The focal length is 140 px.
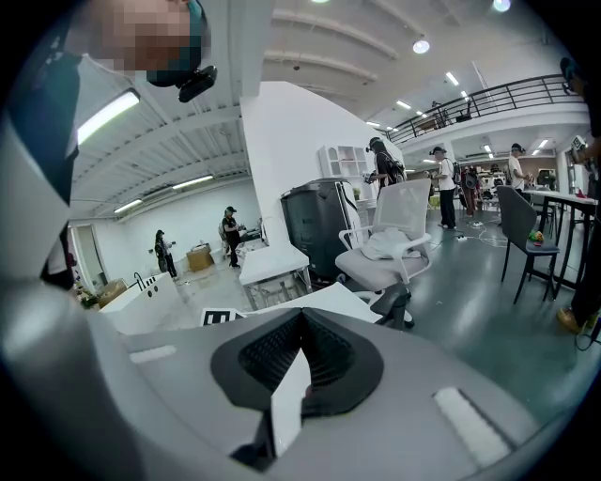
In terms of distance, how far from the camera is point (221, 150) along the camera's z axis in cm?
270.9

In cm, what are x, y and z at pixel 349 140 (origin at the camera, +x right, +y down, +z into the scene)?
(103.5, -210.8, 263.3)

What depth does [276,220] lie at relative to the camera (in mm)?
1574

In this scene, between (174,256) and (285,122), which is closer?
(285,122)

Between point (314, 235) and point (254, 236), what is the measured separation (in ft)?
4.812

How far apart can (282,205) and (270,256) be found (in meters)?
0.635

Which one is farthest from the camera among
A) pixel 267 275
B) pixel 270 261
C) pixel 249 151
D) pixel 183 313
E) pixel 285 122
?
pixel 285 122

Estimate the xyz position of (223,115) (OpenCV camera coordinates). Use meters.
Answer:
(-1.136, -1.758, 1.489)

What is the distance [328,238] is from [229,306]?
5.689ft

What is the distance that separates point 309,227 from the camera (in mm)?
1311

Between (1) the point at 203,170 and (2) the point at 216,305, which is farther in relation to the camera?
(1) the point at 203,170

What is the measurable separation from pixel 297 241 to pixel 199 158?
309.7cm

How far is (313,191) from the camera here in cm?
119.3

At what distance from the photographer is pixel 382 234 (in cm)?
88.3

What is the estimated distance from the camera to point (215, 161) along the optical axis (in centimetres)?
295.1

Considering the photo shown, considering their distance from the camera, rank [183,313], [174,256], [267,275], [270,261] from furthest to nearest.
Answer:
[174,256]
[183,313]
[270,261]
[267,275]

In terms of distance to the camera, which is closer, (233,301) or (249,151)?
(249,151)

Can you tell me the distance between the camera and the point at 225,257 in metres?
4.282

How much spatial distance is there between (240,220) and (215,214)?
837mm

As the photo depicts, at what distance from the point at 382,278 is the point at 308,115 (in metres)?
3.073

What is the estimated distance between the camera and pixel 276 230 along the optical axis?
5.216 feet

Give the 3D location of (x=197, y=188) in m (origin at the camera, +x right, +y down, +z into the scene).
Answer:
(-3.258, -1.531, 3.692)

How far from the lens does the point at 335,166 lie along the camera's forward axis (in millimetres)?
2416
